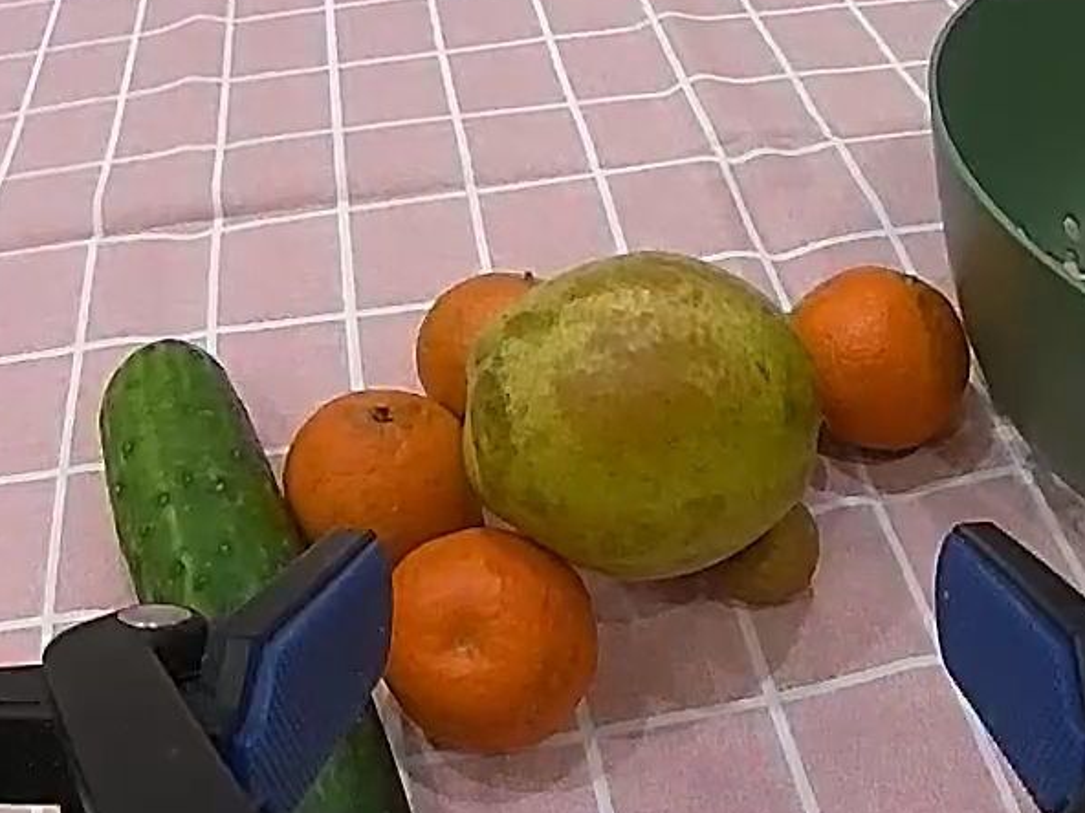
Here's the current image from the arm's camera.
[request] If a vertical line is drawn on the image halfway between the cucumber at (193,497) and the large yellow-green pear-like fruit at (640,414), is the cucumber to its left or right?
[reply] Left
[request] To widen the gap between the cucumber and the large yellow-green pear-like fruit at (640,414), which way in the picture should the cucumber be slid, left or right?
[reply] Left
